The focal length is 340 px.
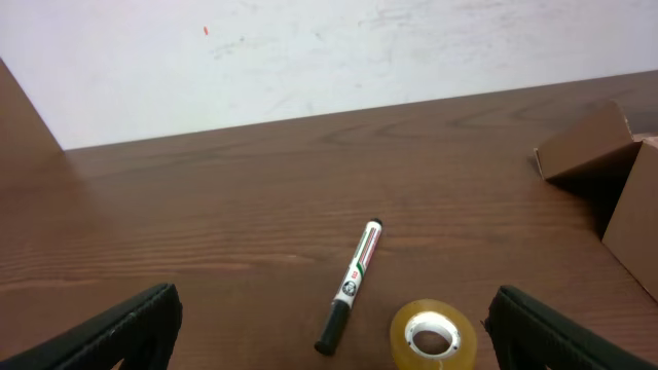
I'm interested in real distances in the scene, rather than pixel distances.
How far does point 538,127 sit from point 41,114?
2.750ft

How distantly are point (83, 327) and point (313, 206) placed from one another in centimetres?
32.4

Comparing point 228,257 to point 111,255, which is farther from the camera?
point 111,255

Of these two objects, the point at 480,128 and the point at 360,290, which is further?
the point at 480,128

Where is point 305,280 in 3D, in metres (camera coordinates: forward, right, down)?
(0.300, -0.022, 0.085)

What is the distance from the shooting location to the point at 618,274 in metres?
0.258

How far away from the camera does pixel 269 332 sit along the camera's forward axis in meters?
0.262

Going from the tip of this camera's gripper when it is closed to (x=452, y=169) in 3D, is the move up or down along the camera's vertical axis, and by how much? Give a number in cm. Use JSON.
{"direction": "up", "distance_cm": 5.4}

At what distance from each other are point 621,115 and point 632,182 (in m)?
0.052

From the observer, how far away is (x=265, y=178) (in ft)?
1.498

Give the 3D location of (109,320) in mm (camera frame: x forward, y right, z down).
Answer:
(70, -47, 29)

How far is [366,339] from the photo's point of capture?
0.246 m

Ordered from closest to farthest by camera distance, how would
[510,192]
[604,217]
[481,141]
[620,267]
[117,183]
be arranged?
[620,267] → [604,217] → [510,192] → [481,141] → [117,183]

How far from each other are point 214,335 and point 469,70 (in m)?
0.538

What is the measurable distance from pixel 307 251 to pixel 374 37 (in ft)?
1.223

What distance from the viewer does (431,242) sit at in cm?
31.6

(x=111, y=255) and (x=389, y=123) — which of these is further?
(x=389, y=123)

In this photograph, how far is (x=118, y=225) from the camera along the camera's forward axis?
415mm

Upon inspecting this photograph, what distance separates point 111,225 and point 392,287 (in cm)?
35.7

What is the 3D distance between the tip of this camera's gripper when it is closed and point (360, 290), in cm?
19.8

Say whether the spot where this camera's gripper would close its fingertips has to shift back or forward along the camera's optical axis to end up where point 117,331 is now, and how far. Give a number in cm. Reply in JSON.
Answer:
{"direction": "back", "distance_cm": 2.5}

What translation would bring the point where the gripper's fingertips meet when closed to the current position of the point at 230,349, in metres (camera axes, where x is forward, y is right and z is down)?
(0.159, -0.076, 0.092)

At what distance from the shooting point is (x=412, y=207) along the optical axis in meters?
0.363

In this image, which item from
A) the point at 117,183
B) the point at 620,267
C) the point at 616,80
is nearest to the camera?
the point at 620,267

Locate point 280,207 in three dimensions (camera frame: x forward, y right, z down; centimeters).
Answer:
(39.7, -6.0, 2.5)

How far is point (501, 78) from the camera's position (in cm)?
56.6

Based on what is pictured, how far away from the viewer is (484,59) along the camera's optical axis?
0.547m
